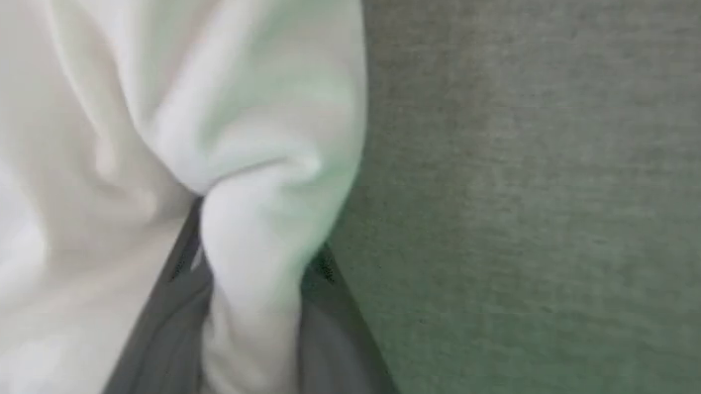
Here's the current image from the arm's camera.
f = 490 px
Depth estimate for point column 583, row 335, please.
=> Around 10.7 cm
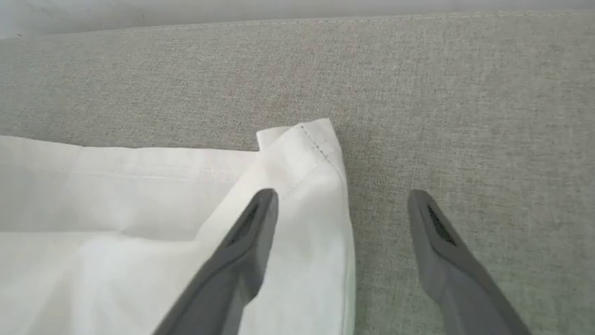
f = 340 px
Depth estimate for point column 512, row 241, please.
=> Around 12.3 cm
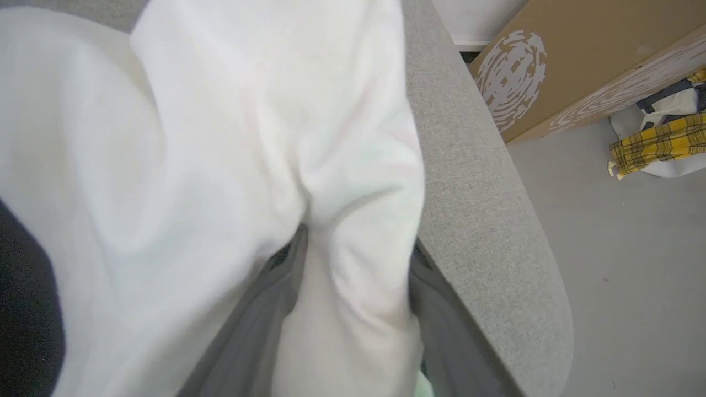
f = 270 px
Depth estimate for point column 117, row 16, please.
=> Around 15.6 cm
